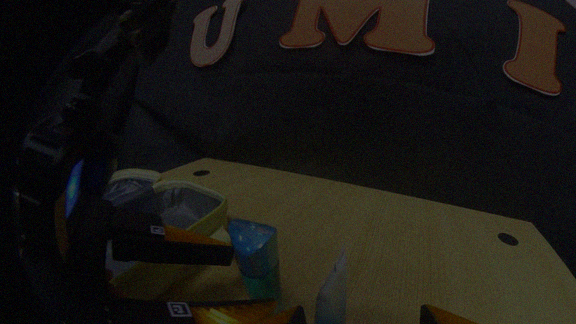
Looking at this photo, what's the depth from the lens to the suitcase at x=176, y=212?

~422 millimeters.

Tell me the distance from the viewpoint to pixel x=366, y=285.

~239 millimeters.

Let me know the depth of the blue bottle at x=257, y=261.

~162 millimeters.

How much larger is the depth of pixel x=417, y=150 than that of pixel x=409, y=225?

~80 millimeters.

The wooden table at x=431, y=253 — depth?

~286 millimeters.

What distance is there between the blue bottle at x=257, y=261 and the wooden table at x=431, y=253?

~280 millimeters.

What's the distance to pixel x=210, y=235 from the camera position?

~312 millimeters.

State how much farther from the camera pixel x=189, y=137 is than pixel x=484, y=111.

~451 millimeters.

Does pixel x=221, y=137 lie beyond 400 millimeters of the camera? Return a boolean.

True

